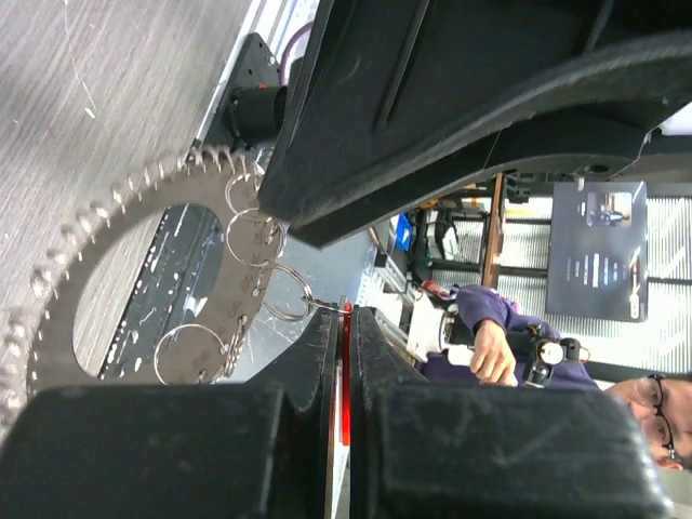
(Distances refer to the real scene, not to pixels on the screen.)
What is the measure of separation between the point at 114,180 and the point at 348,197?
31.1cm

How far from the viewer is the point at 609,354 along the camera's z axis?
3456mm

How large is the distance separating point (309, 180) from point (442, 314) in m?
1.034

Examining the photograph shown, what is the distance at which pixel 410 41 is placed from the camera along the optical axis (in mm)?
105

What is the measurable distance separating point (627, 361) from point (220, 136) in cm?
392.9

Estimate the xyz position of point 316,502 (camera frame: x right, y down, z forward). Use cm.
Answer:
(-0.5, 4.1, 7.2)

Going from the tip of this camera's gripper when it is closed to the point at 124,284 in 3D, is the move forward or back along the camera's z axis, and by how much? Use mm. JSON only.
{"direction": "forward", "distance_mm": 215}

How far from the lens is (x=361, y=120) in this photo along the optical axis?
109 mm

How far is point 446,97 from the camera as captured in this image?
106 millimetres

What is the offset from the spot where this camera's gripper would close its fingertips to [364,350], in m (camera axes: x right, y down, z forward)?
(0.006, 0.003, -0.053)

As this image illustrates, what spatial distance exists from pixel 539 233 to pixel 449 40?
13.685 ft

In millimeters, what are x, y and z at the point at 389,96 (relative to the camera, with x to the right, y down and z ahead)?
(11, -42, 108)

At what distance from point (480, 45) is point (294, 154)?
2.12 inches

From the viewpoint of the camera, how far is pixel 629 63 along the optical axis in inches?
3.45

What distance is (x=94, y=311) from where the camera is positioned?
341mm

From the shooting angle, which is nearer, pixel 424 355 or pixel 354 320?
pixel 354 320

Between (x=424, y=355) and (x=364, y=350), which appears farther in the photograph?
(x=424, y=355)

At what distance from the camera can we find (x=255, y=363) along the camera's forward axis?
53.5 centimetres

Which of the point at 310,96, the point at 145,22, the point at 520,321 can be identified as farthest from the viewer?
the point at 520,321

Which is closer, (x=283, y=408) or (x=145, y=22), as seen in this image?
(x=283, y=408)

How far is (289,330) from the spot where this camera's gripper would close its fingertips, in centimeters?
46.4

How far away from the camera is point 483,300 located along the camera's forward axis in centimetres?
107.7

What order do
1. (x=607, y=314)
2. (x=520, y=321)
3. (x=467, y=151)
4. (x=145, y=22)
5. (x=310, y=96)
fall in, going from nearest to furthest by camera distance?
(x=310, y=96), (x=467, y=151), (x=145, y=22), (x=520, y=321), (x=607, y=314)

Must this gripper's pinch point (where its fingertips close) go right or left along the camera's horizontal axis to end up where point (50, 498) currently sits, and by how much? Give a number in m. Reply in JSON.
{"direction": "left", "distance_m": 0.018}

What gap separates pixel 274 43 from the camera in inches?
20.67

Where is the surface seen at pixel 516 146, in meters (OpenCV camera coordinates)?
(0.058, -0.039, 0.143)

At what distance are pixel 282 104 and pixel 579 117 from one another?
34.6 centimetres
